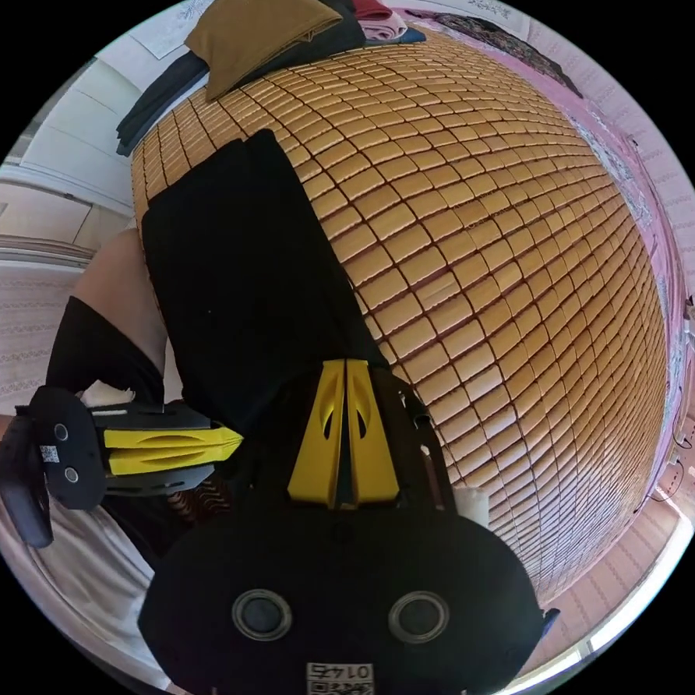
Depth estimate for the spot at pixel column 488, row 211, please.
16.2 cm.
What is the depth value of the spot at pixel column 474, row 188?
Maybe 16.1 cm.
Where along the depth axis is the spot at pixel column 164, row 269, counting from the camera?
Roughly 17.8 cm.
Is it more than 9 cm from the camera to the spot at pixel column 218, row 400?
Yes
Find the distance between the spot at pixel column 218, row 225 and the camera.
The spot at pixel column 218, row 225 sits about 17.0 cm away.
how far away is the spot at pixel column 503, row 246 from the camera in this shot
16.3 cm from the camera.
What's the range from the camera to the spot at pixel column 534, row 384?
I'd estimate 16.7 cm.
